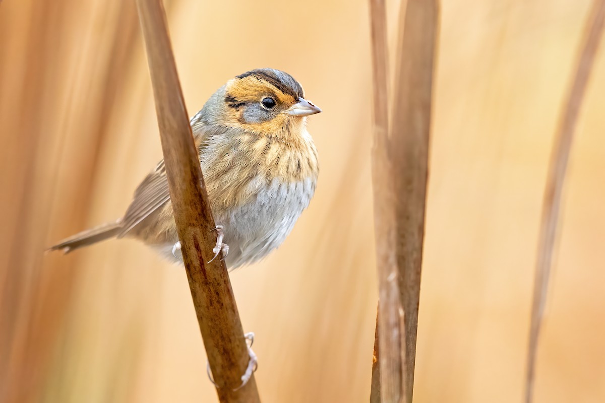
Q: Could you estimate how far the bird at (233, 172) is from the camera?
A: 32.3 cm
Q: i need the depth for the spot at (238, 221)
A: 32.5 cm
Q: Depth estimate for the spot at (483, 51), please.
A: 30.8 cm
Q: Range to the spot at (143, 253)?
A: 35.1 cm
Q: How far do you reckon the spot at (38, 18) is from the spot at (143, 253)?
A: 12.0 cm
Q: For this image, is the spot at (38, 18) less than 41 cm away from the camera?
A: yes
